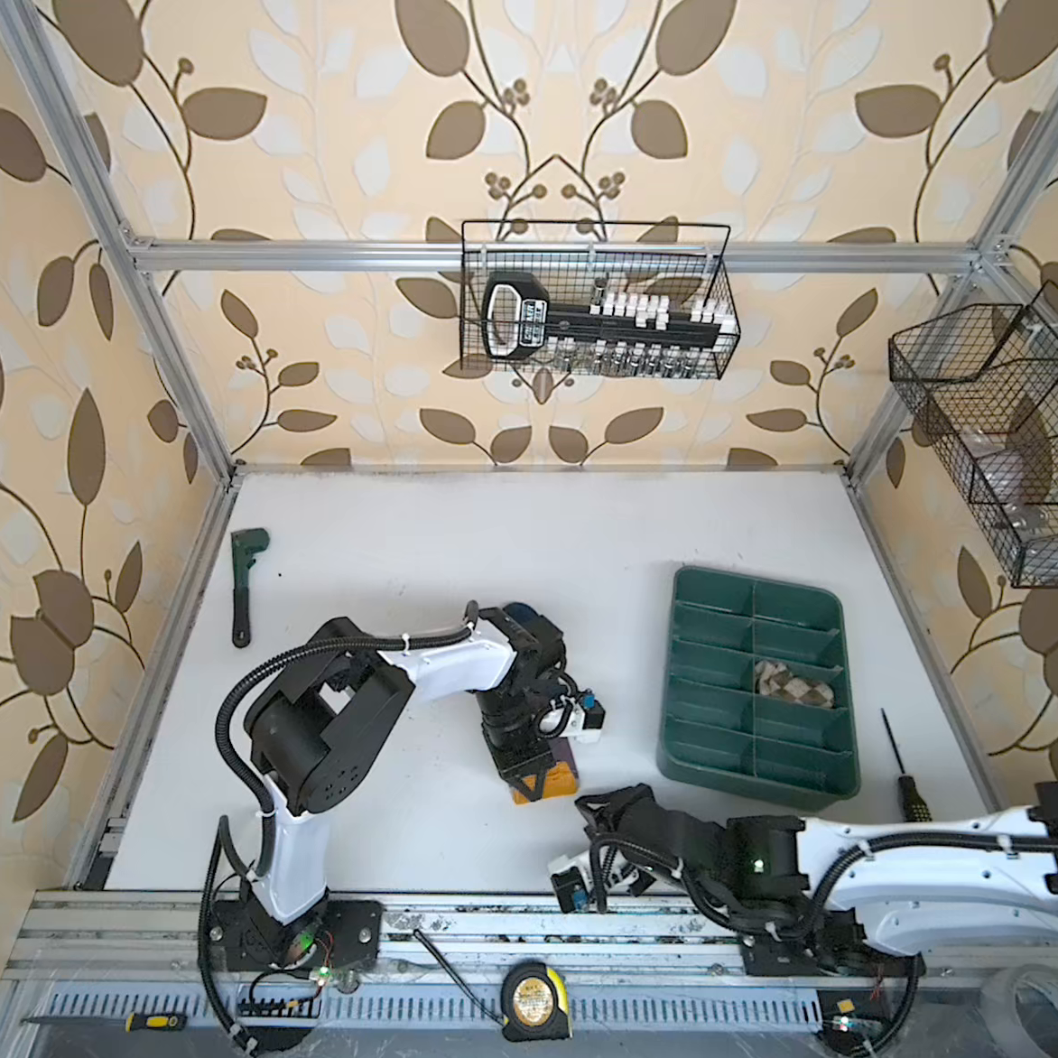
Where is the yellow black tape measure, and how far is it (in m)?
(534, 997), 0.687 m
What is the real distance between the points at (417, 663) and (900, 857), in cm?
41.2
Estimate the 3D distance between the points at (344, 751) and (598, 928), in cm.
46.0
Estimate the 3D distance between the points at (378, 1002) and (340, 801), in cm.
34.1
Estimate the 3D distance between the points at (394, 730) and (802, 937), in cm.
39.5
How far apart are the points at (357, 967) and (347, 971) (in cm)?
1.4
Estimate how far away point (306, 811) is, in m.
0.50
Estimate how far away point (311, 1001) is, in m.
0.74
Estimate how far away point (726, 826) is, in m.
0.63
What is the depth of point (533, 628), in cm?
79.0
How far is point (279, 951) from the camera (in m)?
0.65
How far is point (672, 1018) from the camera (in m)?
0.71
